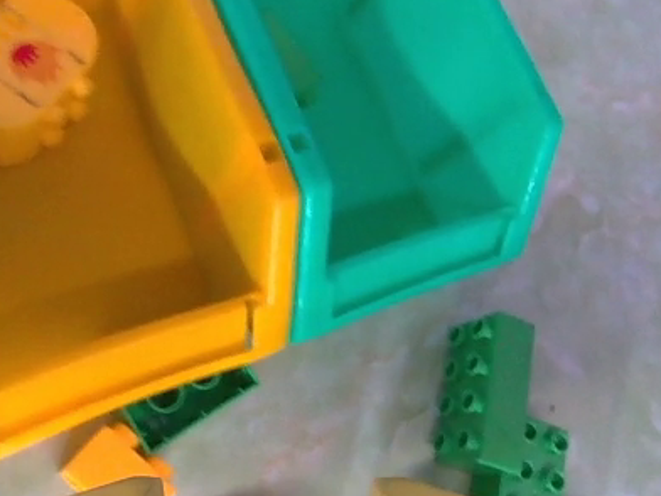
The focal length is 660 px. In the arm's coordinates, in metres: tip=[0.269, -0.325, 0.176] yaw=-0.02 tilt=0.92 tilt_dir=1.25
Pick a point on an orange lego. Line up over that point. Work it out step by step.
Orange lego: at (110, 459)
Spot straight below the gripper: (109, 488)
Offset right in the image ≈ -0.004 m
Offset up in the image ≈ 0.008 m
Image right, in the arm's axes = (cos(yaw), sin(yaw)) = (cos(-0.02), sin(-0.02)) = (1.000, -0.020)
Image up, in the arm's axes = (-sin(yaw), cos(yaw)) = (0.020, 1.000)
Move = offset right × image right + offset up × image up = -0.004 × (1.000, -0.020) + 0.008 × (0.020, 1.000) = (-0.004, 0.008) m
Target = tip + move = (0.269, -0.325) + (-0.004, 0.008) = (0.265, -0.317) m
Distance to move = √((-0.004)² + 0.008²) = 0.009 m
Already lined up (within 0.02 m)? 0.009 < 0.02, so yes
